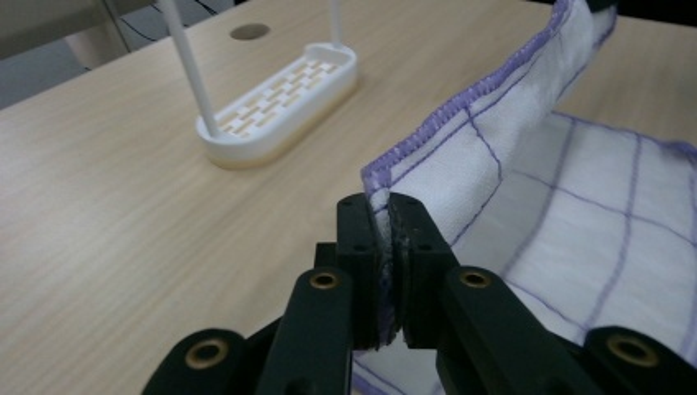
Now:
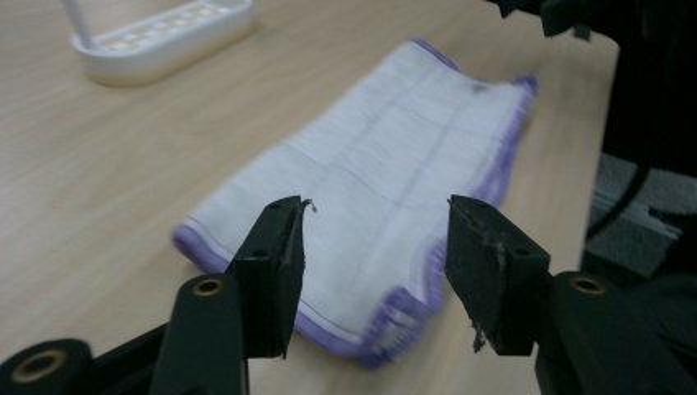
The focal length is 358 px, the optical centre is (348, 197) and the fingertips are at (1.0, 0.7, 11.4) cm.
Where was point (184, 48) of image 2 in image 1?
[300, 120]
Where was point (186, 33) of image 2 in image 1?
[299, 107]
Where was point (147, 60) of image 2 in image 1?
[266, 142]
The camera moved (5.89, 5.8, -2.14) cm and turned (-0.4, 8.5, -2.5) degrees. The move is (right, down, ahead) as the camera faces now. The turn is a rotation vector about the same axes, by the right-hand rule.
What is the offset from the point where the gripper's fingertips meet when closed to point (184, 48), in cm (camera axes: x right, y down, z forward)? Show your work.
Match in image 1: (300, 120)
Lens distortion: small
With the camera's turn undone = (300, 120) rotated by (0.4, -8.5, 2.5) degrees = (248, 112)
Disparity in x = 248 - 184 = 64 px
Pixels from centre = 248 - 348 = -100 px
Depth = (focal length · move right - pixels from centre · move ahead) / disparity = (358 · 5.89 - (-100) · (-2.14)) / 64 = (2108.62 - 214) / 64 = 1894.62 / 64 = 29.6 cm
Right of the camera ≈ -13.7 cm
Down from the camera ≈ -12.5 cm
From the fingertips = (right, down, depth) - fingertips = (-13.7, -12.5, 29.6) - (1.0, 0.7, 11.4) = (-14.7, -13.2, 18.2) cm
Between the fingers? no
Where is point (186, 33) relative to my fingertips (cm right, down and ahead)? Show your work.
Match in image 1: (299, 107)
Lens distortion: small
With the camera's turn undone = (299, 107) rotated by (0.4, -8.5, 2.5) degrees = (247, 98)
Disparity in y = 98 - 33 = 65 px
Pixels from centre = 98 - 197 = -99 px
Depth = (focal length · move down - pixels from centre · move ahead) / disparity = (358 · 5.8 - (-99) · (-2.14)) / 65 = (2076.4 - 211.86) / 65 = 1864.54 / 65 = 28.7 cm
Right of the camera ≈ -13.2 cm
Down from the camera ≈ -13.3 cm
From the fingertips = (right, down, depth) - fingertips = (-13.2, -13.3, 28.7) - (1.0, 0.7, 11.4) = (-14.2, -14.0, 17.3) cm
Between the fingers? no
